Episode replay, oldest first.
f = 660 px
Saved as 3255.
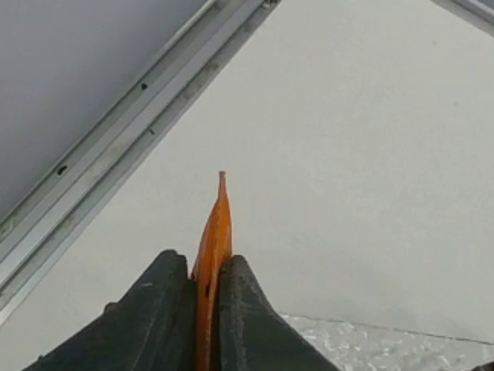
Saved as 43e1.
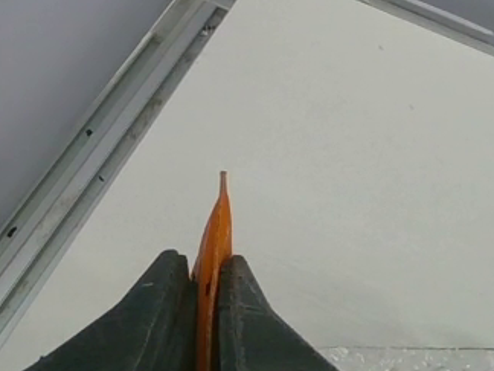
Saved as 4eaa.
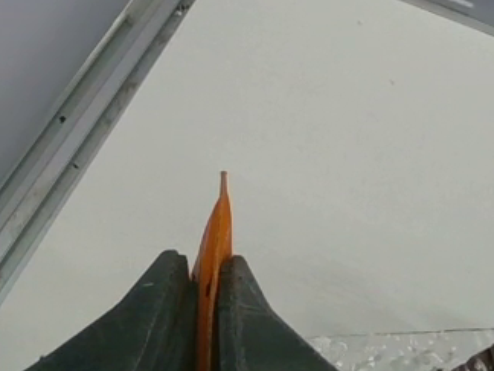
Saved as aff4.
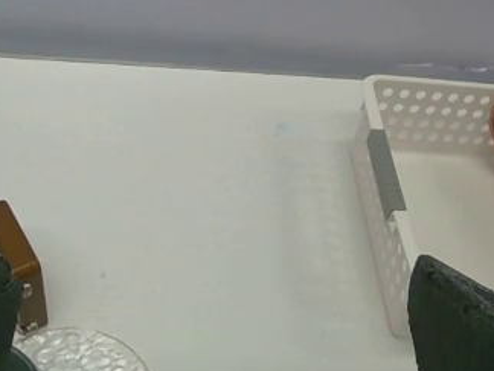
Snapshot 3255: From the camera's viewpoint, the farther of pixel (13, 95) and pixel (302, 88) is pixel (302, 88).
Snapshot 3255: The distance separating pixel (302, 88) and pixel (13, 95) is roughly 184 millimeters.
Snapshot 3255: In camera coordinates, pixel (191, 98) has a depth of 421 millimeters.
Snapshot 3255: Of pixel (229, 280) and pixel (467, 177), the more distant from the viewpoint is pixel (467, 177).
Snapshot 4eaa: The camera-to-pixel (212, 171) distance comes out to 368 millimeters.
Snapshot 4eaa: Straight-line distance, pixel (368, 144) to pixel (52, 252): 187 millimeters.
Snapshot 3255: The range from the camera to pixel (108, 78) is 414 millimeters.
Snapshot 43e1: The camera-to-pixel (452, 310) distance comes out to 355 millimeters.
